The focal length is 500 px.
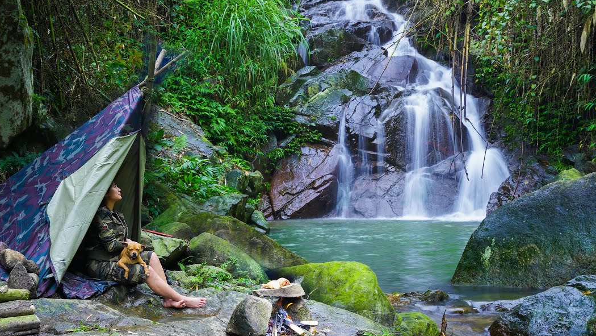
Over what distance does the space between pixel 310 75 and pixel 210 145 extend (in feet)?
18.1

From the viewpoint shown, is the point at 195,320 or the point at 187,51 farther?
the point at 187,51

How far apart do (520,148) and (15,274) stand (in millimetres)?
11563

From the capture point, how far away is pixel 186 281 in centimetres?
458

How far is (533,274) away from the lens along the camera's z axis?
576cm

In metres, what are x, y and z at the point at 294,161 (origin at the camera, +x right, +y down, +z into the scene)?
(-0.08, -0.16, 12.46)

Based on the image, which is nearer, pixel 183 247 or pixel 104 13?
pixel 183 247

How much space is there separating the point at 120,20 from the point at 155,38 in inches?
57.6

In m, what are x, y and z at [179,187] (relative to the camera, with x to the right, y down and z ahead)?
(-1.86, 0.31, 7.70)

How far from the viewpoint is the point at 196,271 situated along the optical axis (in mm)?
4834

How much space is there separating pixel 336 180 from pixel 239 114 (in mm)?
2923

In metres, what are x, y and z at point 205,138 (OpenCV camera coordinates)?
(-1.85, -0.59, 9.86)

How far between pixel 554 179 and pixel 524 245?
18.0ft

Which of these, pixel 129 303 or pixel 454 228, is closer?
pixel 129 303

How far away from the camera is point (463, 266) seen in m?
6.08

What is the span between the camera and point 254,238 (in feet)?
19.8

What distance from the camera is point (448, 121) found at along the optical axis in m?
12.8

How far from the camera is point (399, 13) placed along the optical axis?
54.7ft

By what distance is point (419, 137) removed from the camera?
41.9 feet

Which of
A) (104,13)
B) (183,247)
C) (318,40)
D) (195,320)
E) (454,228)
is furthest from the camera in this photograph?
(318,40)

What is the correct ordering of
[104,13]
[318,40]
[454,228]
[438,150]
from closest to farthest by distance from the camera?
[104,13] < [454,228] < [438,150] < [318,40]

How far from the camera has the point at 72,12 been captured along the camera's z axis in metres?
6.80

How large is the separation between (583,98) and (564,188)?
5.06m
